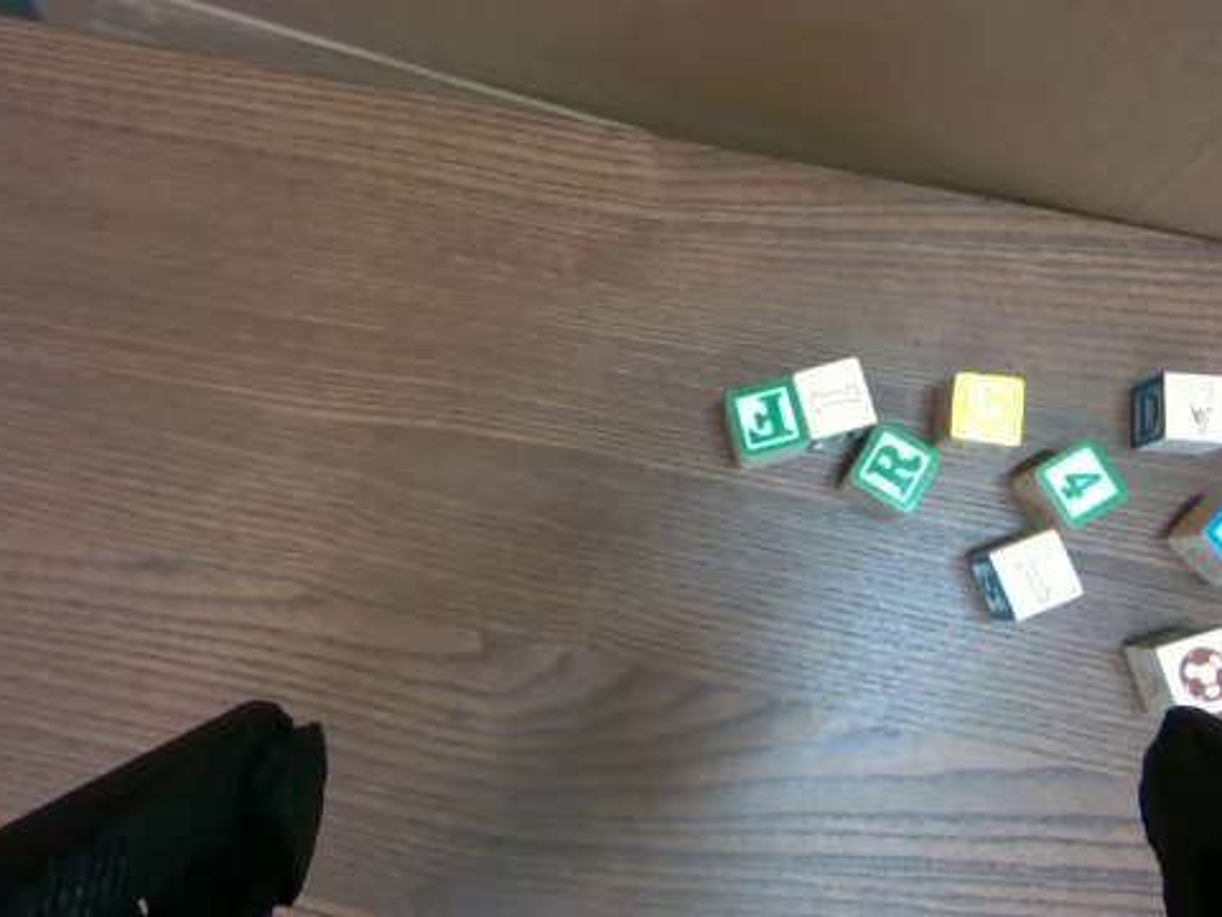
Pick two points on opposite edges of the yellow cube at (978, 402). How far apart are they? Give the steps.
True span ≈ 3.1 cm
Opposite edges: (978, 373), (978, 444)
Span in the image = 444 - 373 = 71 px
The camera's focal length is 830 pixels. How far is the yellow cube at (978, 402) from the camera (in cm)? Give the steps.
Distance = focal length * true span / span in the image = 830 * 3.1 / 71 = 36.2 cm
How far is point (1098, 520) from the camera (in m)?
0.38
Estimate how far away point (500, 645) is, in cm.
36.9
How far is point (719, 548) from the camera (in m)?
0.38
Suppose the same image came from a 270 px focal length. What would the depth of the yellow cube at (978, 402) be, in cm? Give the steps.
Distance = focal length * true span / span in the image = 270 * 3.1 / 71 = 11.8 cm
